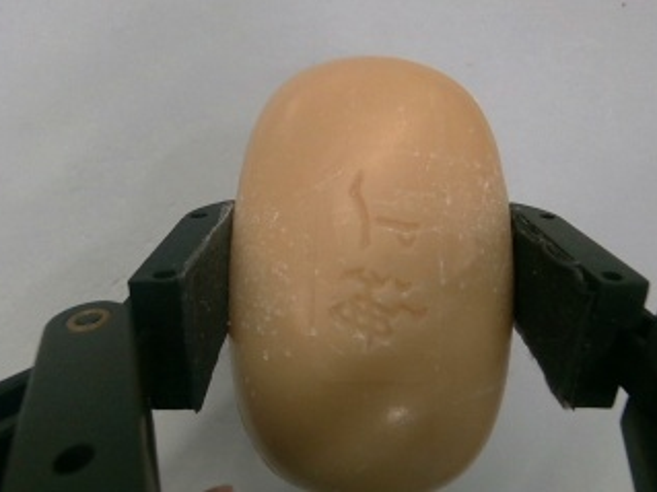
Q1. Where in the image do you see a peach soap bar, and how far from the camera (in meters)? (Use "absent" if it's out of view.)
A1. (x=371, y=276), 0.08 meters

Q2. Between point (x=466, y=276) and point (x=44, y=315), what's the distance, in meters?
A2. approx. 0.12 meters

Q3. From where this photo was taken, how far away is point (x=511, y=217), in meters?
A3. approx. 0.10 meters

